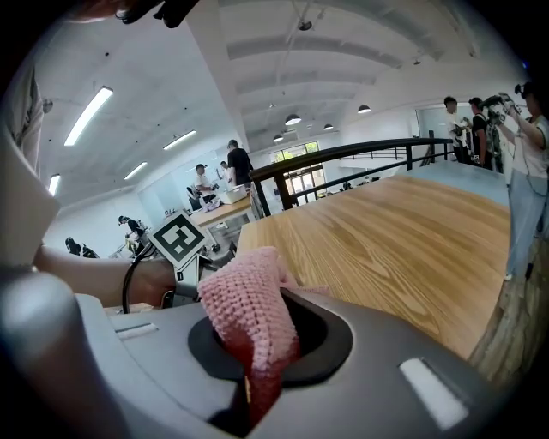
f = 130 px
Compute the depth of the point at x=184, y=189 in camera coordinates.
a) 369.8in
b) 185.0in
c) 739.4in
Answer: b
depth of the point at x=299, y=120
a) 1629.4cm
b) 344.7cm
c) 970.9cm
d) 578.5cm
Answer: b
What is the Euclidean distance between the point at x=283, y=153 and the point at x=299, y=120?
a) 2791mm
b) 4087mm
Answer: a
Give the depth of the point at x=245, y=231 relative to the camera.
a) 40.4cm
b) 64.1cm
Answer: b
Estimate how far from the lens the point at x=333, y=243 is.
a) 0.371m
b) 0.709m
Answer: a
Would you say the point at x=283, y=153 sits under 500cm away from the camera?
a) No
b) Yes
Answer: a
